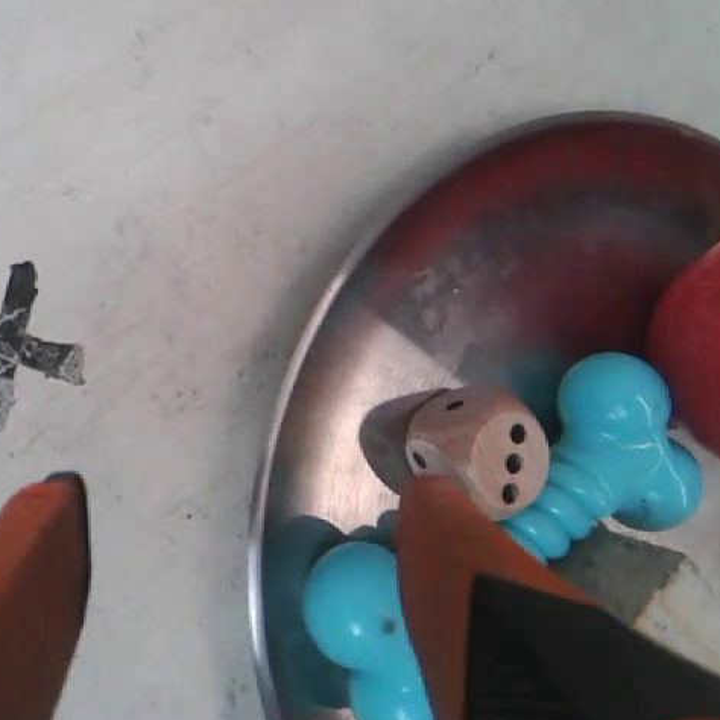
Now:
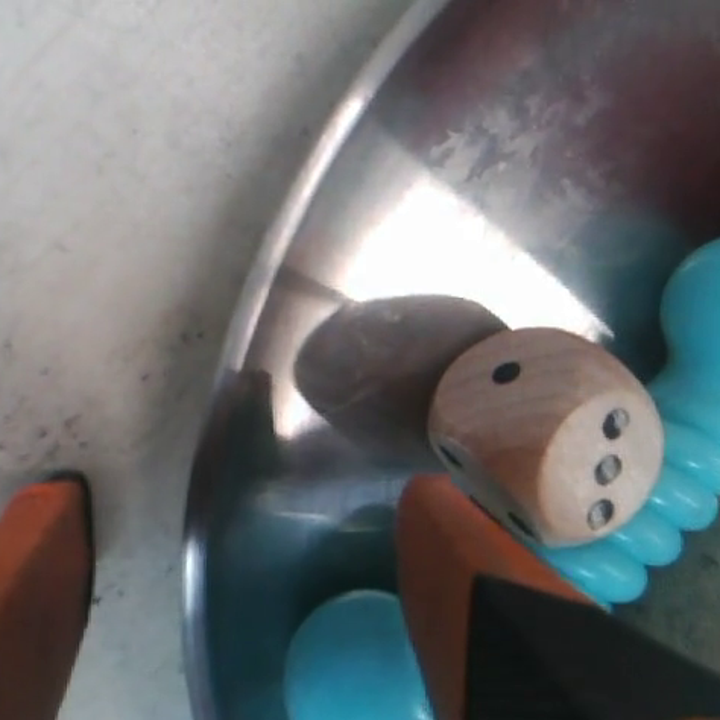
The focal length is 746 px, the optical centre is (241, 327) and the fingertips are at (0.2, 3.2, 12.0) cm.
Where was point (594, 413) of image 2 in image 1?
[505, 423]
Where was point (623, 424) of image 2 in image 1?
[523, 435]
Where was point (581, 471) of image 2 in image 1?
[497, 460]
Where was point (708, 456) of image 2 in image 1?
[588, 487]
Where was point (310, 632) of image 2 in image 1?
[323, 566]
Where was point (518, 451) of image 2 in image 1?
[459, 440]
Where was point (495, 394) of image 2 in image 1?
[447, 414]
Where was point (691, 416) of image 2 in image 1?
[576, 460]
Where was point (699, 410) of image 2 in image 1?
[581, 457]
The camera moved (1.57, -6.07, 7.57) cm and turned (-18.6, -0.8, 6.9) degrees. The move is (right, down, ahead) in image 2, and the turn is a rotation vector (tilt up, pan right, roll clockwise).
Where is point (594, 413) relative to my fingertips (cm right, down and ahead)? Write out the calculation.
Match in image 1: (505, 423)
Lens distortion: small
Without the rotation = (505, 423) rotated by (18.6, 0.8, -6.9) degrees = (517, 145)
Parallax in y = 145 - 413 = -268 px
Pixels from centre = 145 - 327 = -182 px
Depth = (focal length * move down - pixels from centre * move ahead) / parallax = (746 * (-6.07) - (-182) * 7.57) / (-268) = (-4528.22 - (-1377.74)) / (-268) = -3150.48 / (-268) = 11.8 cm
Right of the camera = (x - centre x) * depth / focal length = (594 - 241) * 11.8 / 746 = 5.6 cm
Down from the camera = (y - centre y) * depth / focal length = (413 - 327) * 11.8 / 746 = 1.4 cm
From the fingertips = (right, down, depth) - fingertips = (5.6, 1.4, 11.8) - (0.2, 3.2, 12.0) = (5.4, -1.8, -0.2) cm
Would the fingertips close on that exact spot? no
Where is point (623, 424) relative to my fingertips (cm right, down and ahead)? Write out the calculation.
Match in image 1: (523, 435)
Lens distortion: small
Without the rotation = (523, 435) rotated by (18.6, 0.8, -6.9) degrees = (535, 155)
Parallax in y = 155 - 424 = -269 px
Pixels from centre = 155 - 327 = -172 px
Depth = (focal length * move down - pixels from centre * move ahead) / parallax = (746 * (-6.07) - (-172) * 7.57) / (-269) = (-4528.22 - (-1302.04)) / (-269) = -3226.18 / (-269) = 12.0 cm
Right of the camera = (x - centre x) * depth / focal length = (623 - 241) * 12.0 / 746 = 6.1 cm
Down from the camera = (y - centre y) * depth / focal length = (424 - 327) * 12.0 / 746 = 1.6 cm
From the fingertips = (right, down, depth) - fingertips = (6.1, 1.6, 12.0) - (0.2, 3.2, 12.0) = (5.9, -1.6, 0.0) cm
Would the fingertips close on that exact spot? no
